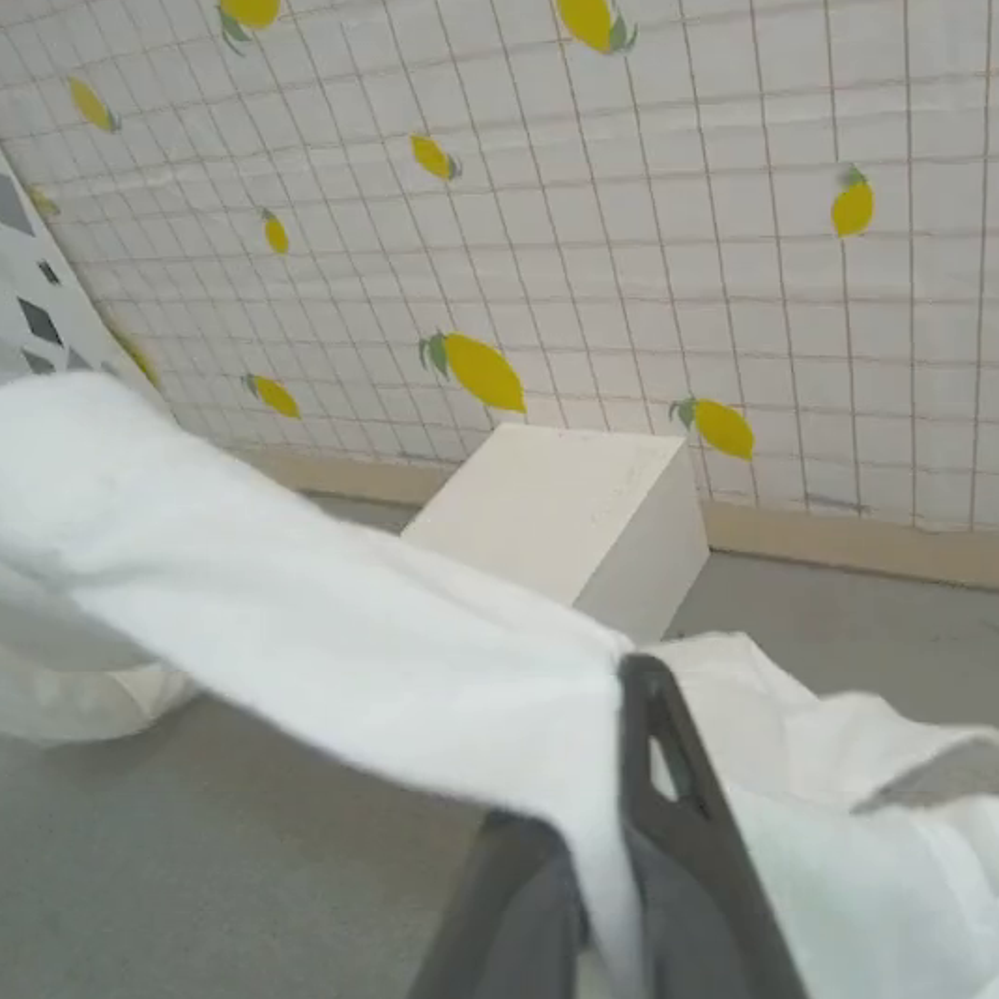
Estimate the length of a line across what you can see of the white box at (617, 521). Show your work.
Actual size ≈ 25.8 cm
Opposite edges: (471, 457), (704, 560)
Size in the image = √((704 − 471)² + (560 − 457)²) = 255 px
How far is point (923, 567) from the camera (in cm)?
85.4
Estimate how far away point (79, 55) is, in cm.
89.7
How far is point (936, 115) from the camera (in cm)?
59.6
